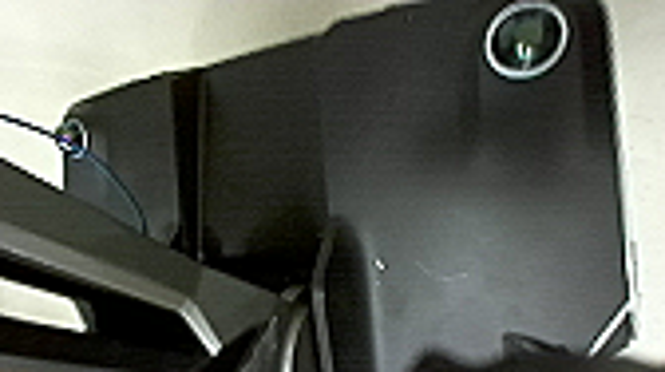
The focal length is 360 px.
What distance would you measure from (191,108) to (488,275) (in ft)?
1.226

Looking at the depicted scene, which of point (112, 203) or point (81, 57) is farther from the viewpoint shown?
point (81, 57)

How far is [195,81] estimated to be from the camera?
44.5 cm

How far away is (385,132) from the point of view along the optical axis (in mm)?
307

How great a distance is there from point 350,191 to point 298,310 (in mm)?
110

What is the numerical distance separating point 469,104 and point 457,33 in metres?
0.056

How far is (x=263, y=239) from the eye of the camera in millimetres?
405

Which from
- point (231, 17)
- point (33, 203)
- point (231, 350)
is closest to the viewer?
point (231, 350)

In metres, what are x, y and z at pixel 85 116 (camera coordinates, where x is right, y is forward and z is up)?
(-0.331, 0.478, 0.093)

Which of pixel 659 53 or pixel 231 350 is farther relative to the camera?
pixel 659 53

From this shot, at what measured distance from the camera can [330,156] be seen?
0.327 meters

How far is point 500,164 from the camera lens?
275mm

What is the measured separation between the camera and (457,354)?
292 millimetres

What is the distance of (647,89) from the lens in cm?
44.6

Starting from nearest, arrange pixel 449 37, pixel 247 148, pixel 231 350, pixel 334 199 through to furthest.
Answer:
pixel 231 350
pixel 449 37
pixel 334 199
pixel 247 148

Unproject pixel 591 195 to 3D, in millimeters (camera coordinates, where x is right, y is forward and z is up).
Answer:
(185, 253, -7)

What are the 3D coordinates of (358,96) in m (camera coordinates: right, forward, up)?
(0.023, 0.315, 0.079)

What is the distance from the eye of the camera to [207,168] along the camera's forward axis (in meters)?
0.442

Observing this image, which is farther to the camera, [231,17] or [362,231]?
[231,17]

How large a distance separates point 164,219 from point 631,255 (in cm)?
44.6

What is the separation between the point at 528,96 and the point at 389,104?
10.4cm

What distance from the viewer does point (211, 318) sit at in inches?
8.78

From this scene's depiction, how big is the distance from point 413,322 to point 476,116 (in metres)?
0.178
